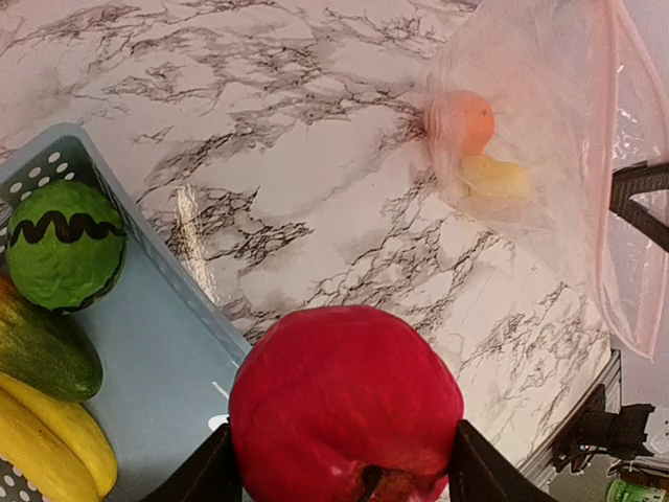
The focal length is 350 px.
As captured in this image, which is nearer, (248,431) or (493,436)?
(248,431)

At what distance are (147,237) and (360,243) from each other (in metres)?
0.19

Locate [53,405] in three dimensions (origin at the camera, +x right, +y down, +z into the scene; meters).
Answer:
(-0.186, 0.095, 0.162)

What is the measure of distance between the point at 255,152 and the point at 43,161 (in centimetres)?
17.2

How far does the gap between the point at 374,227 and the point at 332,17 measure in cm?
24.8

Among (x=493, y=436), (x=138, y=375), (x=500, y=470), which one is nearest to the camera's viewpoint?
(x=500, y=470)

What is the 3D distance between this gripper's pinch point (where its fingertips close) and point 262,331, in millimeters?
186

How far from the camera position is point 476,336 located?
371 mm

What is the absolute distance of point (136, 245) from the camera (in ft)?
0.75

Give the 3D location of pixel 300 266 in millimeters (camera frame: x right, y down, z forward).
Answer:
(-33, 7, 289)

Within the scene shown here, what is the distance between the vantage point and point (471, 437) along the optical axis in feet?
0.26

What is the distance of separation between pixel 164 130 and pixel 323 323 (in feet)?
0.79

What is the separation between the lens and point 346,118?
1.072 feet

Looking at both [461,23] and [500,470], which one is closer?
[500,470]

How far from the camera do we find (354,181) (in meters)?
0.32

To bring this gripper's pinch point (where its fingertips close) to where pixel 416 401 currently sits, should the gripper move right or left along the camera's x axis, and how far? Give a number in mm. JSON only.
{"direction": "right", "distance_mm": 17}

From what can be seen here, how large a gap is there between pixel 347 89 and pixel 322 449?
1.105ft

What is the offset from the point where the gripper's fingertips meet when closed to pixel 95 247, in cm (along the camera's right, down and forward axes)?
(-13.2, -5.9, 6.5)

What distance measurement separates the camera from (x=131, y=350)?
0.22m

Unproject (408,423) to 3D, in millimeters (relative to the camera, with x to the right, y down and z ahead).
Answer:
(16, 40, 78)

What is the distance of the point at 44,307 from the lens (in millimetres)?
160

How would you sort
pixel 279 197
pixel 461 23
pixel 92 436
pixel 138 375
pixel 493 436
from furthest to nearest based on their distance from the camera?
pixel 461 23, pixel 493 436, pixel 279 197, pixel 138 375, pixel 92 436

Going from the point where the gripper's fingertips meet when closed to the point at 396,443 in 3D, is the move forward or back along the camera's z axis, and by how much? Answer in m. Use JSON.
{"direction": "back", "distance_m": 0.017}

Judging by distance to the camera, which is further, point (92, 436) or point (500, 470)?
point (92, 436)

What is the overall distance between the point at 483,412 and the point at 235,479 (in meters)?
0.36

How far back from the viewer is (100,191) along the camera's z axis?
18.1cm

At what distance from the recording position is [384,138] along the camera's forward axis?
0.34m
